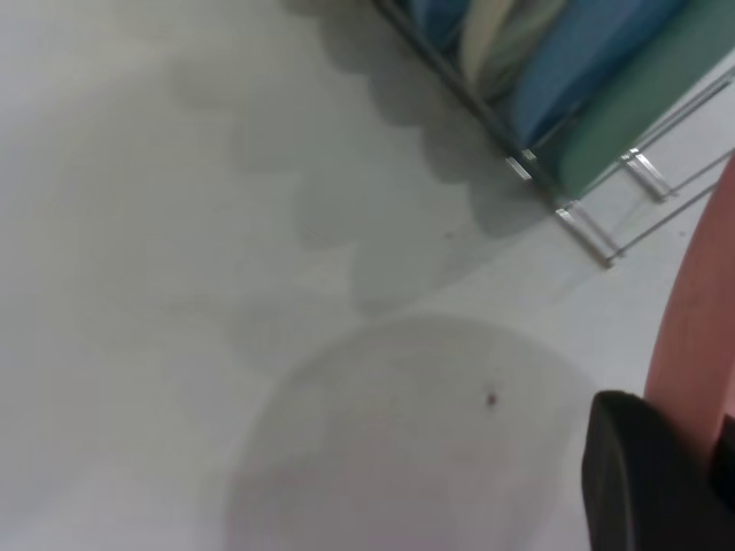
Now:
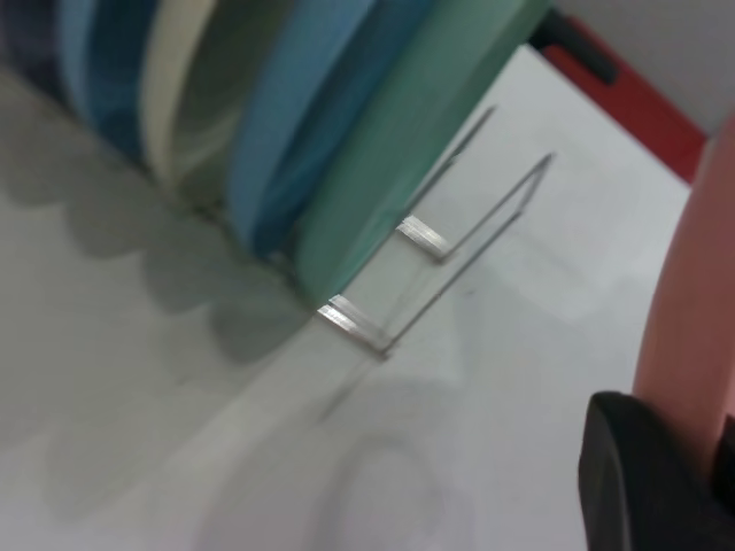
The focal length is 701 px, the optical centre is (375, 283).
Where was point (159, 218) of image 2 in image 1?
[435, 104]
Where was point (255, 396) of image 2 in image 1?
[501, 266]
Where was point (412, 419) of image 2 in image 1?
[626, 324]
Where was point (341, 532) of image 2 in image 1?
[563, 394]
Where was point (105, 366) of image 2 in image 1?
[393, 209]
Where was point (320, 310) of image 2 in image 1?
[558, 211]
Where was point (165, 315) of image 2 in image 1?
[437, 182]
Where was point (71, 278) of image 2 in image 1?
[371, 134]
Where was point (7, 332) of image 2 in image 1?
[327, 163]
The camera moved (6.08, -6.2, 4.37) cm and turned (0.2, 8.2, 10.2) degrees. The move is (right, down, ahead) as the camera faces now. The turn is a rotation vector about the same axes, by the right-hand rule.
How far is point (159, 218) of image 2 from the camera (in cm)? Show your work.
Same point in image 1: (435, 104)
Lens distortion: small
Without the rotation = (435, 104) rotated by (-0.2, -8.2, -10.2) degrees = (303, 108)
Shift in x = 303 - 159 = 144 px
Pixels from centre = 303 - 375 = -72 px
Depth = (focal length * move right - pixels from centre * move ahead) / shift = (701 * 6.08 - (-72) * 4.37) / 144 = (4262.08 - (-314.64)) / 144 = 4576.72 / 144 = 31.8 cm
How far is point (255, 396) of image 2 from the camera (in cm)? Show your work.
Same point in image 1: (501, 266)
Lens distortion: small
Without the rotation = (501, 266) rotated by (-0.2, -8.2, -10.2) degrees = (395, 256)
Shift in x = 395 - 255 = 140 px
Pixels from centre = 395 - 375 = 20 px
Depth = (focal length * move right - pixels from centre * move ahead) / shift = (701 * 6.08 - 20 * 4.37) / 140 = (4262.08 - 87.4) / 140 = 4174.68 / 140 = 29.8 cm
